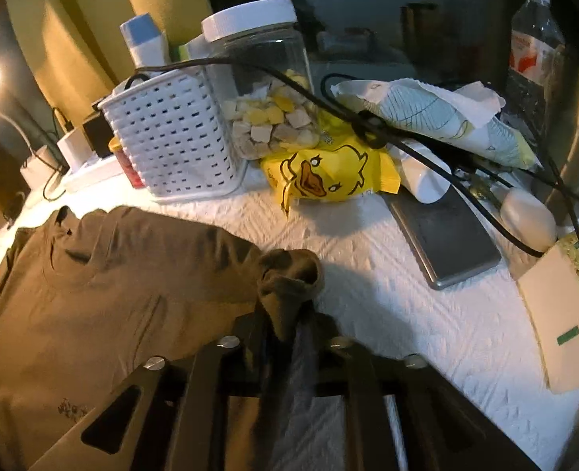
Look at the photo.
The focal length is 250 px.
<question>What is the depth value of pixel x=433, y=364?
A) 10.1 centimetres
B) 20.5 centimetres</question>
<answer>A) 10.1 centimetres</answer>
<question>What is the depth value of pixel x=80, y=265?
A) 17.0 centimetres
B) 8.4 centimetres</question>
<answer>A) 17.0 centimetres</answer>
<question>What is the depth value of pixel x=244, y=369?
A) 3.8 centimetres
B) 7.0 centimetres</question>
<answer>B) 7.0 centimetres</answer>
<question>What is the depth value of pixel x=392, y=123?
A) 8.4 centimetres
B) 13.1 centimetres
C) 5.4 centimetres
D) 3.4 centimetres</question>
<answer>B) 13.1 centimetres</answer>
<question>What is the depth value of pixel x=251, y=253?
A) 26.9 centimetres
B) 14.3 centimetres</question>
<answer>B) 14.3 centimetres</answer>
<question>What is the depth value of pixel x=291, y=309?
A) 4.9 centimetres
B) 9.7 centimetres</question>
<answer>B) 9.7 centimetres</answer>
